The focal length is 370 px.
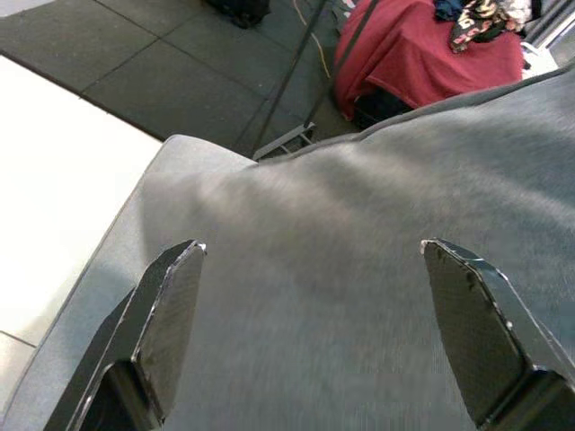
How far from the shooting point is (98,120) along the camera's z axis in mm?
925

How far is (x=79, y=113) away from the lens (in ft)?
3.02

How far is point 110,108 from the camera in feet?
3.05

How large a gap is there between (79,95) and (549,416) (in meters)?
1.09

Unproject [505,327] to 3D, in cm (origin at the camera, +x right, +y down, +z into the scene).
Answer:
(4.3, 2.3, 7.4)

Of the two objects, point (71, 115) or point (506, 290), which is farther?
point (71, 115)

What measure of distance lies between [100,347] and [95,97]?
1.03m

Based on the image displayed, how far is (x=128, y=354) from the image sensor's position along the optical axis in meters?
0.07

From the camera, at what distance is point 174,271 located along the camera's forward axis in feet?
0.28

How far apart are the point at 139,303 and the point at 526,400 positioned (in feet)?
0.26

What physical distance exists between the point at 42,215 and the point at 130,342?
87.8 cm

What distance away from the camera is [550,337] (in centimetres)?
6.8

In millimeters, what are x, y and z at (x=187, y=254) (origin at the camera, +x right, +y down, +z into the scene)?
(-27, 10, 95)

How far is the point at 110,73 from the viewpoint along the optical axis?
3.265ft

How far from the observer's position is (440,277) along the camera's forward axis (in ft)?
0.33

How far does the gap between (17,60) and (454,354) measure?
1168 mm

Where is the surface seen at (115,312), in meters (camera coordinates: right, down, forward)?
(-0.037, 0.020, 0.077)

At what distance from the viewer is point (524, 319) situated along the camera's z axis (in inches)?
2.86
